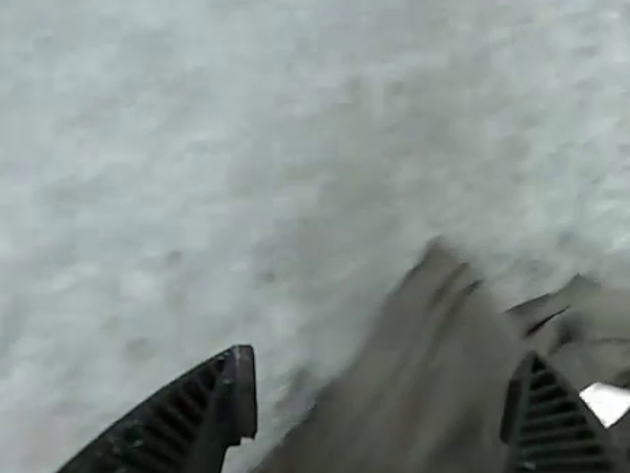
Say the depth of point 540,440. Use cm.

Close to 10.0 centimetres.

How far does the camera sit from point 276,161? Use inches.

I'd say 7.7 inches.

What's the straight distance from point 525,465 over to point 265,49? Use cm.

Estimated: 14.6 centimetres.

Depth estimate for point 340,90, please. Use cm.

It's 20.3 centimetres away.

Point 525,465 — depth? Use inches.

Somewhere near 3.7 inches.

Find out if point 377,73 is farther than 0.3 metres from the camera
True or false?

false

